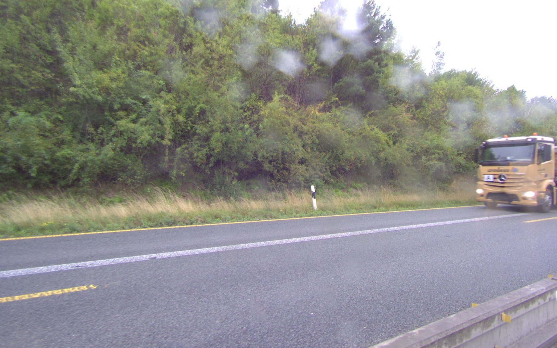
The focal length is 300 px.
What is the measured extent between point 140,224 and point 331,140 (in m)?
11.0

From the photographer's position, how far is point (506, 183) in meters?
14.0

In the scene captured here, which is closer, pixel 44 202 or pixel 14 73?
pixel 44 202

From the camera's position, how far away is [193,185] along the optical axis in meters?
12.2

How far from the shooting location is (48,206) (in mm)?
8591

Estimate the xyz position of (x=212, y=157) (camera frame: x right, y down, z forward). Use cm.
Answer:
(-260, -64, 1180)

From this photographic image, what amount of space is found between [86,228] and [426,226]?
8.88 metres

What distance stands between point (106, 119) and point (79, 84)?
2187 millimetres

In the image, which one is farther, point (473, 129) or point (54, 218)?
point (473, 129)

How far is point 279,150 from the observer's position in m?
14.2

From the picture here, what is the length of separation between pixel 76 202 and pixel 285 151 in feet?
26.4

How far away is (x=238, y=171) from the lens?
13.8 metres

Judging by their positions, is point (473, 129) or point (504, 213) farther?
point (473, 129)

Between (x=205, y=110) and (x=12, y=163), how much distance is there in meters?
6.55

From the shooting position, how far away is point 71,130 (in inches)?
443

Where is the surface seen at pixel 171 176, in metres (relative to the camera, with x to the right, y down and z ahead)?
(-4.05, 0.09, 11.35)

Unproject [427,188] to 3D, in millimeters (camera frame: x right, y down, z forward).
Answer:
(9175, 850, 18036)

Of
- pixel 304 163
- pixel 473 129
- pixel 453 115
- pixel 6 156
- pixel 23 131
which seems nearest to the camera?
pixel 6 156

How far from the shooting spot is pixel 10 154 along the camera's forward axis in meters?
8.60

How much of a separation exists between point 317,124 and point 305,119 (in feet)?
3.72

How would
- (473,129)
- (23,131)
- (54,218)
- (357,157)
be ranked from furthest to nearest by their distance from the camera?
1. (473,129)
2. (357,157)
3. (23,131)
4. (54,218)

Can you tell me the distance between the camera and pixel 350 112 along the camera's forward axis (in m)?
19.3

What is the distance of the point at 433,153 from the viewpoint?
20.1 meters
